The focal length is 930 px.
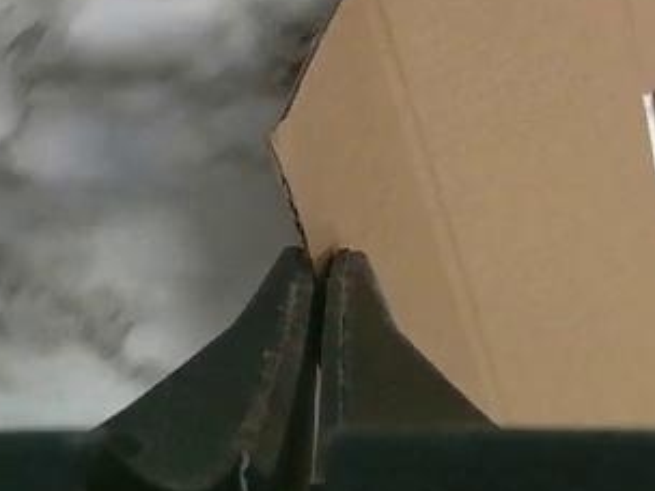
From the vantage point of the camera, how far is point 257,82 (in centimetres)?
16.8

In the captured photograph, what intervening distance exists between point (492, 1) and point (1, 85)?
97 millimetres

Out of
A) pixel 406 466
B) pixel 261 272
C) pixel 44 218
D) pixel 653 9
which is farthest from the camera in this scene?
pixel 653 9

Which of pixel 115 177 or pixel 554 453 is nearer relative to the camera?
pixel 554 453

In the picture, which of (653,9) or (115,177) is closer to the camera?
(115,177)

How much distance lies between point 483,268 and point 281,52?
73 mm

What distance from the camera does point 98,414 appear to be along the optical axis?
0.580ft

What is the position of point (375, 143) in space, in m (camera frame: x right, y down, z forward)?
(0.010, -0.020, 0.181)

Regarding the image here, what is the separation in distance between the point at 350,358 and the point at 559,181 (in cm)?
12.9

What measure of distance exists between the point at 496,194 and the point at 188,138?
0.242 feet

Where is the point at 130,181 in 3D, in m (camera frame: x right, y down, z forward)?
(-0.034, -0.011, 0.164)

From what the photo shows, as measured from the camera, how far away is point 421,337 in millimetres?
203

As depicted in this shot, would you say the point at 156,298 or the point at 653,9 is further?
the point at 653,9

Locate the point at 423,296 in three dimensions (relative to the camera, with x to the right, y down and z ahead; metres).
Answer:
(0.021, 0.010, 0.200)

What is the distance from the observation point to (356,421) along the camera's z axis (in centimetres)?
8.3

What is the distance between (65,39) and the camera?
0.492 feet

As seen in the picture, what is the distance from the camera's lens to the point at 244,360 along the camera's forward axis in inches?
3.91

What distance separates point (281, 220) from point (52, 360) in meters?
0.05

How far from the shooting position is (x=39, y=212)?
0.16 meters

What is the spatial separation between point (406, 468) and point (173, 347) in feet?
0.49

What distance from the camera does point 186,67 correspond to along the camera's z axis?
0.16 metres

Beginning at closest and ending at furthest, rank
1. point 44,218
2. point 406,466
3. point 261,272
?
point 406,466
point 44,218
point 261,272

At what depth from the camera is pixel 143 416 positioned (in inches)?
3.39
